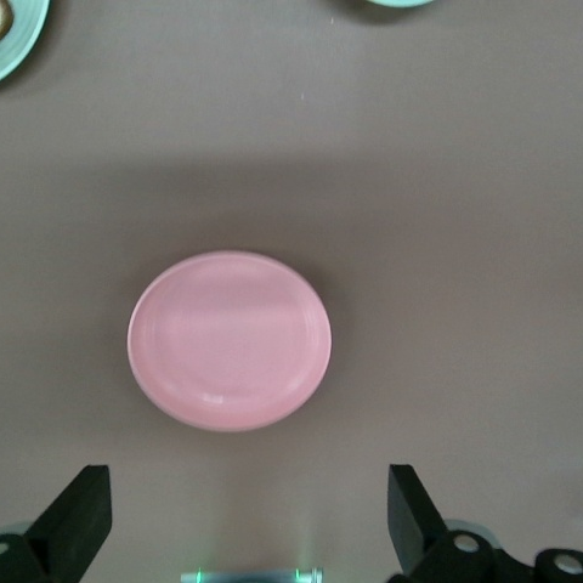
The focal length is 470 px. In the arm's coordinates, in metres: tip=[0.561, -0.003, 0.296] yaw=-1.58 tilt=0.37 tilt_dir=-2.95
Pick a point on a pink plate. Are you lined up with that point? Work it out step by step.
Pink plate: pixel (230, 330)
Going straight down, the gripper lands at: (243, 222)
Gap right in the image ~ -0.020 m
Gap up in the image ~ -0.111 m
Image right, in the arm's axes = (cos(yaw), sin(yaw)) = (cos(-1.58), sin(-1.58)) = (-0.009, -1.000)
Image up, in the arm's axes = (-sin(yaw), cos(yaw)) = (1.000, -0.009)
Move = gap right * image right + gap up * image up = -0.020 * (-0.009, -1.000) + (-0.111) * (1.000, -0.009) = (-0.111, 0.021) m
Goal = tip + move = (0.561, -0.003) + (-0.111, 0.021) = (0.450, 0.018) m
Distance to move = sqrt((-0.111)**2 + 0.021**2) = 0.113 m
Lined up (within 0.02 m)? 0.113 >= 0.02, so no
